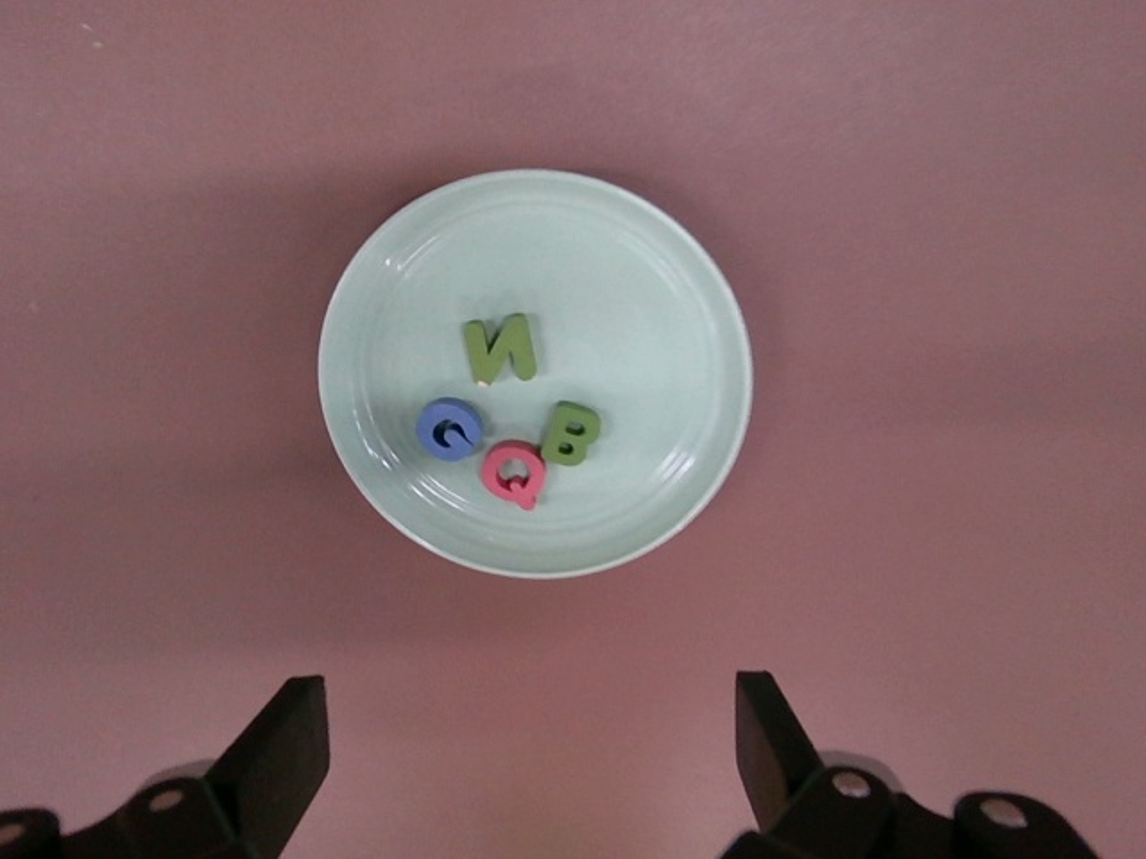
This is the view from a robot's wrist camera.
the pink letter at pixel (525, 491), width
For the pink letter at pixel (525, 491), the width is 3.2cm.
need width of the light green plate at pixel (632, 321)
Measured across, the light green plate at pixel (632, 321) comes to 19.5cm.
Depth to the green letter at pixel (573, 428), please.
The depth at the green letter at pixel (573, 428) is 34.7cm.
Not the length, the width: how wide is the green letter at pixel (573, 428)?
A grasp on the green letter at pixel (573, 428) requires a jaw opening of about 2.3cm.
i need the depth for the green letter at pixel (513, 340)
The depth of the green letter at pixel (513, 340) is 32.4cm.
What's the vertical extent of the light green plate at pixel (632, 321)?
In this pose, the height of the light green plate at pixel (632, 321) is 2.3cm.
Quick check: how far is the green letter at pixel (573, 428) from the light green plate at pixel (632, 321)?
The Euclidean distance from the green letter at pixel (573, 428) to the light green plate at pixel (632, 321) measures 6.1cm.
